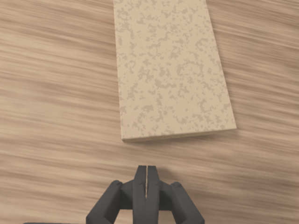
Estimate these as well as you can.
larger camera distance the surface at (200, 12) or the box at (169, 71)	surface at (200, 12)
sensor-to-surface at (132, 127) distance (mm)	129
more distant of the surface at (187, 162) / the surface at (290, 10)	surface at (290, 10)
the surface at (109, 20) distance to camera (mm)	201
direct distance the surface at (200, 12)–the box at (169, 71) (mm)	80
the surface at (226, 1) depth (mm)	231
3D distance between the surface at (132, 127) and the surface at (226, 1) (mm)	238
